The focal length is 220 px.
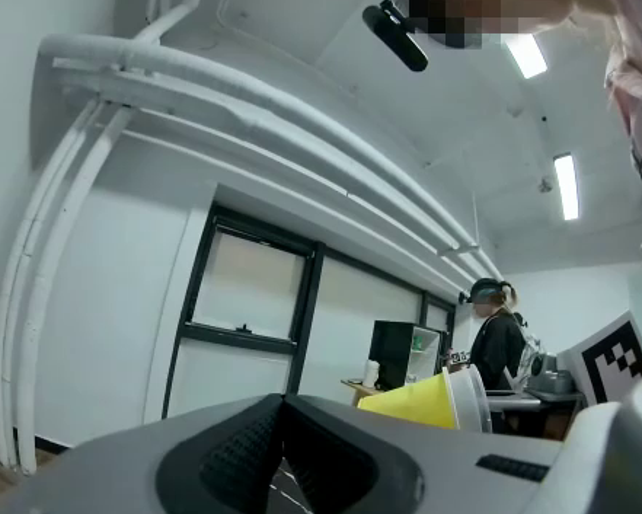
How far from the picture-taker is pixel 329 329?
1826 mm

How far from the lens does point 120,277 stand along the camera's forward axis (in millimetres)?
814

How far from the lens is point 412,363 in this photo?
137.0 centimetres

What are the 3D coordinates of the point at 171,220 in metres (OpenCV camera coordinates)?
(-0.799, -0.221, 1.022)

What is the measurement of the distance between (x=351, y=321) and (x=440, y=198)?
6.473 feet

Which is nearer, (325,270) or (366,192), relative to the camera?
(366,192)

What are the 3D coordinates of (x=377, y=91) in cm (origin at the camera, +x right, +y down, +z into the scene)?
(61.7, -167.1, 200.4)

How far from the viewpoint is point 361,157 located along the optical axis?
47.54 inches

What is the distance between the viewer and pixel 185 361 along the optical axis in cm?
114.6

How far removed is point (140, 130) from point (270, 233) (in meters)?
1.14

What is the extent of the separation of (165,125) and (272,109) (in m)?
0.71

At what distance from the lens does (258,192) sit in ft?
4.49

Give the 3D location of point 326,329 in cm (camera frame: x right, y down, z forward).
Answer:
(6.0, 61.6, 180.9)

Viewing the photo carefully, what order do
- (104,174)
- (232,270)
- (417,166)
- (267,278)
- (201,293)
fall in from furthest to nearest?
(417,166) → (267,278) → (232,270) → (201,293) → (104,174)

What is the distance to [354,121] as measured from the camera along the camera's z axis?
196.6 centimetres

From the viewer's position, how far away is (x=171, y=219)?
3.358ft

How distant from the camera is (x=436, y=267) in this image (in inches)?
96.65

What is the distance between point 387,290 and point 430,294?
853mm

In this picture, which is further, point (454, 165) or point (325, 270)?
point (454, 165)

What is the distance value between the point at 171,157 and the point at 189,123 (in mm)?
235

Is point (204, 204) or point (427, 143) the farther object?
point (427, 143)

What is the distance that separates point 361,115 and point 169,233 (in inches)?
80.88

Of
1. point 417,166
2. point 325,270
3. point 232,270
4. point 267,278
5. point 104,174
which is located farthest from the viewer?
point 417,166
